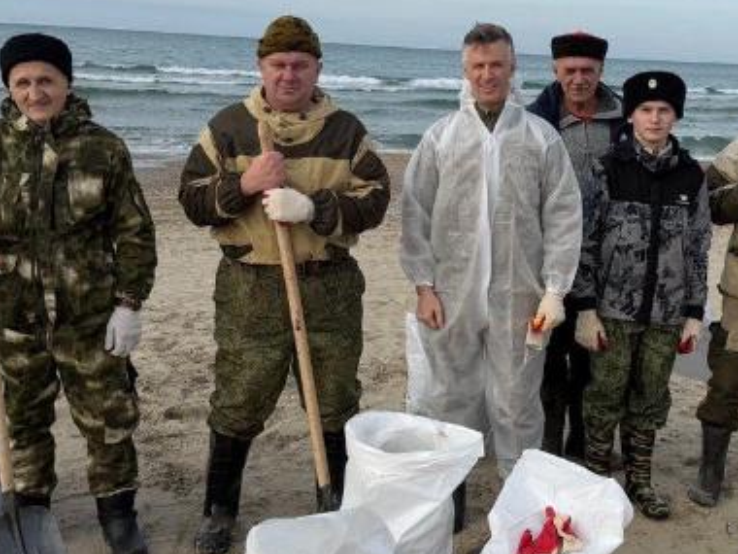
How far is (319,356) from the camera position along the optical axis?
156 inches

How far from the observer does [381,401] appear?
6.05 metres

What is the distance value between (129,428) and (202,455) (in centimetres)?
116

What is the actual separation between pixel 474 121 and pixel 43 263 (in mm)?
1673

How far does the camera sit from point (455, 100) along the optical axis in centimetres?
3178

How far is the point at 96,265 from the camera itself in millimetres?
3909

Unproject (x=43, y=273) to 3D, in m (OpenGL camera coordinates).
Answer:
(-1.16, 0.02, -3.87)

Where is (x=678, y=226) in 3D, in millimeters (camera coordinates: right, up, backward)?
(1270, 207, -4118)

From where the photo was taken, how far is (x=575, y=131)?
14.7 feet

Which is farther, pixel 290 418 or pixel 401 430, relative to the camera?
pixel 290 418

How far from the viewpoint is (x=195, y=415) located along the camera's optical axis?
18.8ft

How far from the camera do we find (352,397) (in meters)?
4.06

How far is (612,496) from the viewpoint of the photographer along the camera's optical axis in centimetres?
306

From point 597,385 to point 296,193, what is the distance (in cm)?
158

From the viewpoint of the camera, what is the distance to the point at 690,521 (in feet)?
14.4

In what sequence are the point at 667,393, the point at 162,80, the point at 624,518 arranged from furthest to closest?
the point at 162,80 > the point at 667,393 > the point at 624,518

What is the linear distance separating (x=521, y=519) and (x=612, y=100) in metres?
2.18

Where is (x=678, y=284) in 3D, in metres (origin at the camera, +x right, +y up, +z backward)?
(1.27, -0.03, -4.13)

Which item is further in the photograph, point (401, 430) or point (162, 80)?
point (162, 80)

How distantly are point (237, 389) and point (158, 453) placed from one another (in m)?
1.39

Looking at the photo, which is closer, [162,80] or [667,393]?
[667,393]

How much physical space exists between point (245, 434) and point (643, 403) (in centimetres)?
166

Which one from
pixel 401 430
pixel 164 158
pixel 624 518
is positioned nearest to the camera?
pixel 624 518
